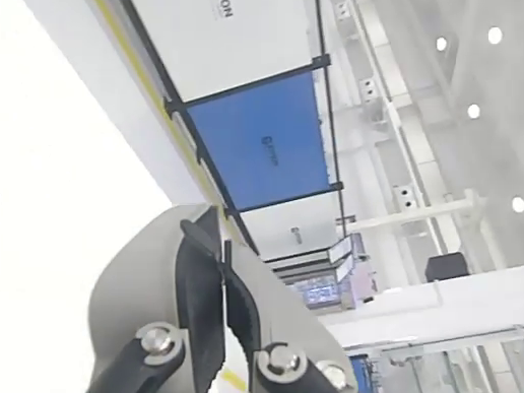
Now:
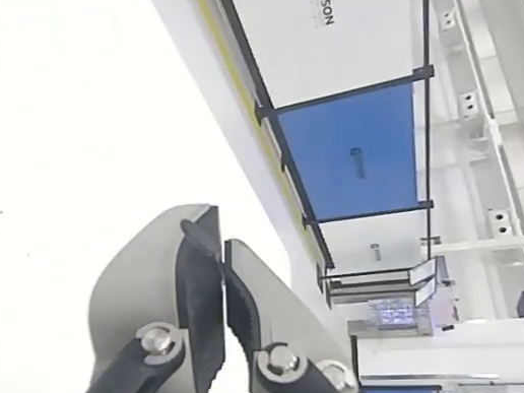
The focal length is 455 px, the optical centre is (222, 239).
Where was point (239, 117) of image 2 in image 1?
[148, 113]
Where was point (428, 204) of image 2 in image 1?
[338, 186]
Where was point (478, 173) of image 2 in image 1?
[383, 153]
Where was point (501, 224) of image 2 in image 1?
[406, 199]
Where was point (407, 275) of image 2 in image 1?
[327, 254]
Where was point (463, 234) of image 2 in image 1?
[374, 211]
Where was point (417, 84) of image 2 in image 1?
[317, 73]
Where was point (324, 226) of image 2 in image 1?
[245, 215]
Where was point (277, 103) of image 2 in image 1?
[186, 96]
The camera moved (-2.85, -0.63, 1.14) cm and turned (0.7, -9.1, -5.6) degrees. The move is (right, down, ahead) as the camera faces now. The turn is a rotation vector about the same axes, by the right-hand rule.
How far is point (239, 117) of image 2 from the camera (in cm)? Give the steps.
Same point in image 1: (148, 113)
Lens distortion: small
Without the rotation = (148, 113) rotated by (-0.7, 9.1, 5.6) degrees = (233, 117)
Shift in x = 233 - 239 = -6 px, too small to triangulate
Depth by eye: about 237.3 cm
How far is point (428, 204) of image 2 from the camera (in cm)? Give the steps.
Same point in image 1: (338, 186)
Lens distortion: small
Without the rotation = (338, 186) rotated by (-0.7, 9.1, 5.6) degrees = (423, 205)
Shift in x = 423 - 428 = -5 px, too small to triangulate
Depth by eye: about 338.6 cm
